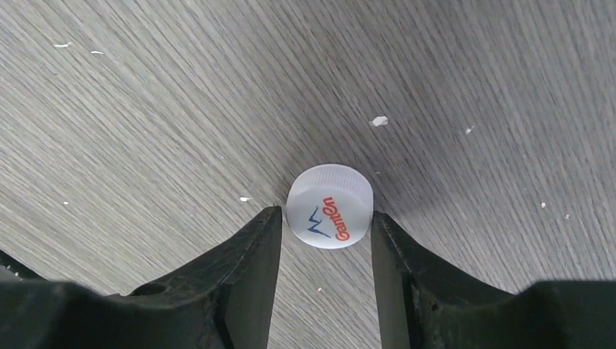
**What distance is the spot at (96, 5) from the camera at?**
11.7 cm.

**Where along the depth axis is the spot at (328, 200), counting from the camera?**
13.9 cm.

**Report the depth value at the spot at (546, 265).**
15.9 cm.

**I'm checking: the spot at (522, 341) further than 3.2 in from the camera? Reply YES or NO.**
NO.

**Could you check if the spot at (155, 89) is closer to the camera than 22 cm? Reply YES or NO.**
YES.

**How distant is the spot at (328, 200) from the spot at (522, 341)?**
10.5 cm.

